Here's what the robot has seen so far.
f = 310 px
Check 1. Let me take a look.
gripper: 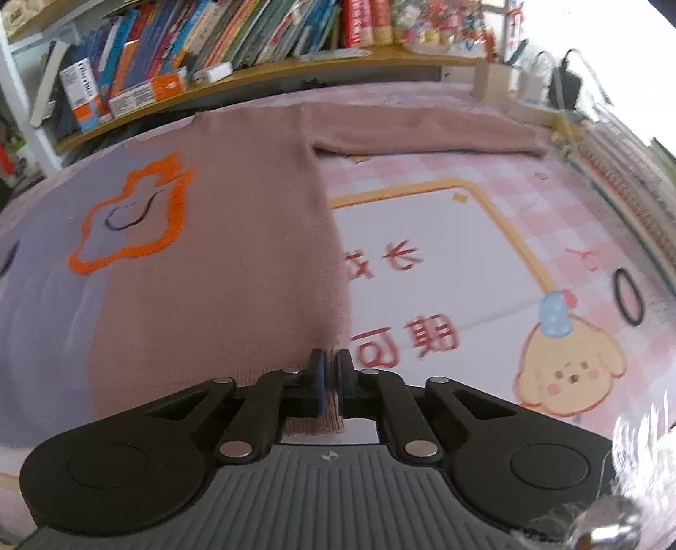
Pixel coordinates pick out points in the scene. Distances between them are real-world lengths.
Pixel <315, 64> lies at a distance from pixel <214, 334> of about 0.469 m.
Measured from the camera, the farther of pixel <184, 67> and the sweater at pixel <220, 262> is pixel <184, 67>.
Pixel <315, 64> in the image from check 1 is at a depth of 0.434 m.
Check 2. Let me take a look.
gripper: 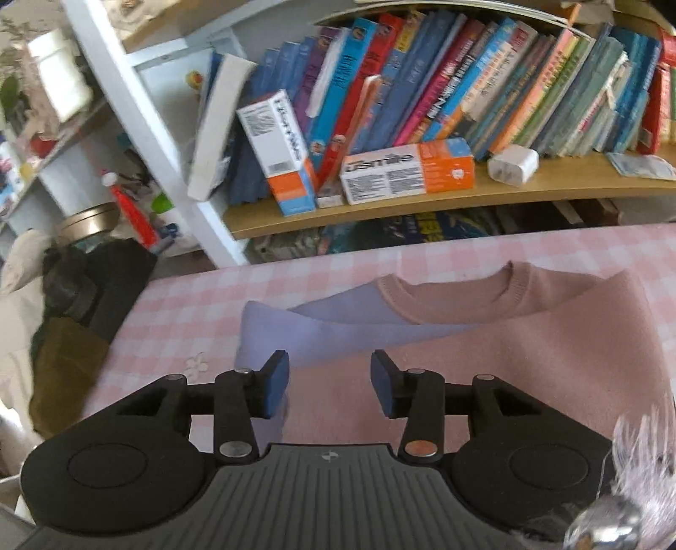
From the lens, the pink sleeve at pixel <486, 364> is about 0.194 m away.
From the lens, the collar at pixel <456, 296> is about 0.255 m away.
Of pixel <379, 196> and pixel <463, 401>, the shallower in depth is pixel <463, 401>.
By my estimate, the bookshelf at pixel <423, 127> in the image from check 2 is 0.314 m from the camera.
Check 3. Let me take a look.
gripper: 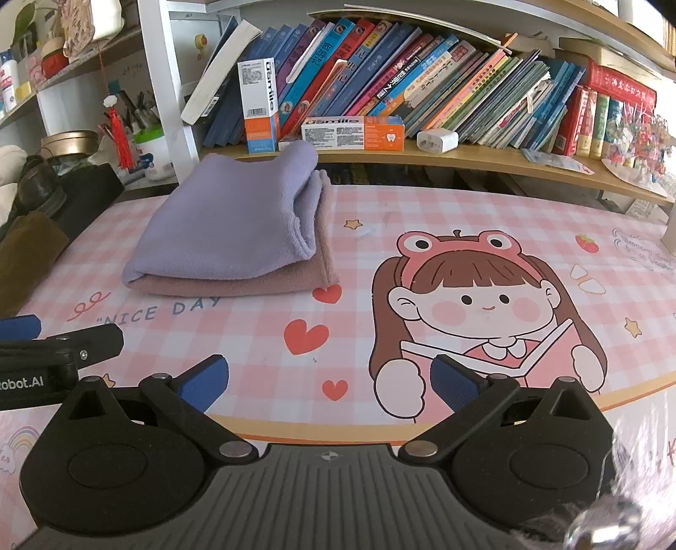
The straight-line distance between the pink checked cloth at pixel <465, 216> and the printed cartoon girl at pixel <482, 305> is 0.145 m.
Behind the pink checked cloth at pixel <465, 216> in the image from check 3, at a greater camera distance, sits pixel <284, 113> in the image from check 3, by 0.095 m.
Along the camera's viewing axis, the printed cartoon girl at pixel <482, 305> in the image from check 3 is 0.239 m out.
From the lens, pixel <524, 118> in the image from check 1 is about 0.345 m away.
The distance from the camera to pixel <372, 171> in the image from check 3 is 0.583 m.
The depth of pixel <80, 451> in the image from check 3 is 0.043 m.
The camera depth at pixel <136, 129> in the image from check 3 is 0.528 m.
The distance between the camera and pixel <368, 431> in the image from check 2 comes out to 0.189 m.
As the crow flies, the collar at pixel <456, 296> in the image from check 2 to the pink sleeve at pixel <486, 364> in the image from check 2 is 0.076 m.
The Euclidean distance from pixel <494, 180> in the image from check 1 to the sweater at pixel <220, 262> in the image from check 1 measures 0.258 m.
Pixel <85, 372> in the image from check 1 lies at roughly 0.163 m from the camera.
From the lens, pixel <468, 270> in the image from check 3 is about 0.272 m away.
